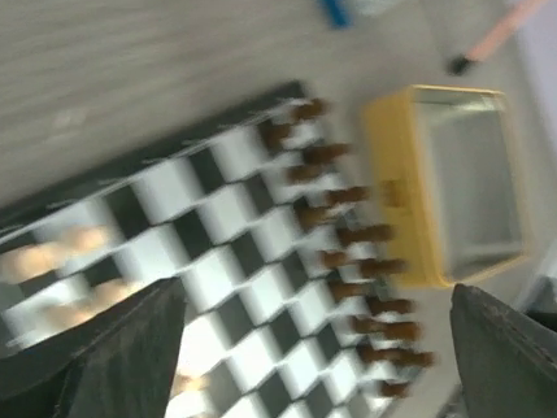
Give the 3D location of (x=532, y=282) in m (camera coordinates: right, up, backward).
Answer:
(0.335, -0.097, -0.711)

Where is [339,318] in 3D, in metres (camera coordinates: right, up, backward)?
(0.048, -0.086, -0.437)

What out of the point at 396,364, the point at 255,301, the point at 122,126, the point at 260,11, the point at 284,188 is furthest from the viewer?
the point at 396,364

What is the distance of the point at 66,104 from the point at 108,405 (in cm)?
27.0

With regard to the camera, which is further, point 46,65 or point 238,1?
point 238,1

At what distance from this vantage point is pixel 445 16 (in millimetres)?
644

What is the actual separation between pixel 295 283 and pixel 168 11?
0.209 meters

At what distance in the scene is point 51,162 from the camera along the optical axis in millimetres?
324

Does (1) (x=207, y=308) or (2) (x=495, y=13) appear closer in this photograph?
(1) (x=207, y=308)

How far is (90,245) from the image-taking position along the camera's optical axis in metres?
0.315

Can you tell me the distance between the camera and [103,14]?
0.357 meters

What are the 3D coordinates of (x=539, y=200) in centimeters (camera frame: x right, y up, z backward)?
(36.5, 1.2, -75.6)

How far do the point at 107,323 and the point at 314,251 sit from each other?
0.327 m

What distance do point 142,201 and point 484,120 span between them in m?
0.417

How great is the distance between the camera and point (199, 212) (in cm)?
36.6

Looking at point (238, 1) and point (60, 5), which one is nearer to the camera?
point (60, 5)

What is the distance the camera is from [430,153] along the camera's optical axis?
0.580 m

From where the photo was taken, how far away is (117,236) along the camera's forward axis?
327 mm

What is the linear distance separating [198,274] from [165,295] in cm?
22.7

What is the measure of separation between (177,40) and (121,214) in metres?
0.134

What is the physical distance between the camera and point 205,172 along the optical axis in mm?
373

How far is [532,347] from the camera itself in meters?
0.091

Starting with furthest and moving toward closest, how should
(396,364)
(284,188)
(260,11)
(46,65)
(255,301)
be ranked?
(396,364), (260,11), (284,188), (255,301), (46,65)
